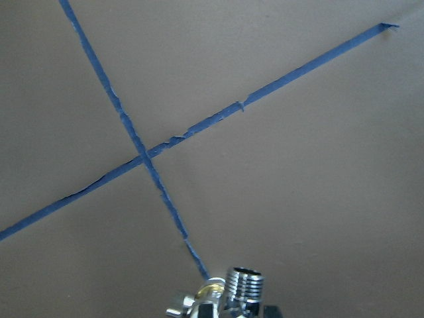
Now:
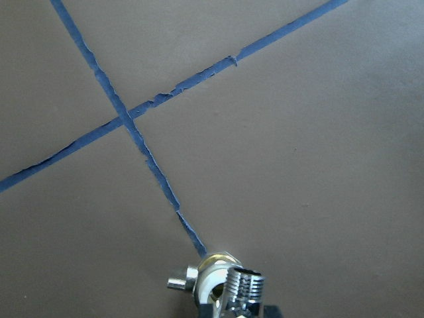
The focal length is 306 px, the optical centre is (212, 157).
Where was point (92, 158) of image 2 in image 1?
[117, 190]
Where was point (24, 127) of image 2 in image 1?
[65, 162]
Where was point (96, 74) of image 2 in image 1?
[121, 117]
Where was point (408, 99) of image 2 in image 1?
[412, 147]
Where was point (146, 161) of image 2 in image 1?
[160, 196]
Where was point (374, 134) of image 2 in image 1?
[372, 181]
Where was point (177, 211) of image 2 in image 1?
[185, 240]
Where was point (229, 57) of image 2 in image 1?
[237, 102]
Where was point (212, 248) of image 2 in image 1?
[213, 274]
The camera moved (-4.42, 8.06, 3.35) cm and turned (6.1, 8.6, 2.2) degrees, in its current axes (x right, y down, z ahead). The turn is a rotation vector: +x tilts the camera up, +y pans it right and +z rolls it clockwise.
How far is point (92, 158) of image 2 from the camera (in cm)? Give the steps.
In image 1: (117, 190)
Lens distortion: small
Without the rotation = (117, 190) rotated by (-6.1, -8.6, -2.2) degrees = (63, 232)
Disparity in y = 232 - 158 = 74 px
Pixels from centre = 232 - 157 = 75 px
Depth = (focal length * move down - pixels from centre * move ahead) / disparity = (306 * 8.06 - 75 * 3.35) / 74 = (2466.36 - 251.25) / 74 = 2215.11 / 74 = 29.9 cm
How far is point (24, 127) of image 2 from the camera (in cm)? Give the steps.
In image 1: (65, 162)
Lens distortion: small
Without the rotation = (65, 162) rotated by (-6.1, -8.6, -2.2) degrees = (3, 204)
Disparity in y = 204 - 127 = 77 px
Pixels from centre = 204 - 157 = 47 px
Depth = (focal length * move down - pixels from centre * move ahead) / disparity = (306 * 8.06 - 47 * 3.35) / 77 = (2466.36 - 157.45) / 77 = 2308.91 / 77 = 30.0 cm
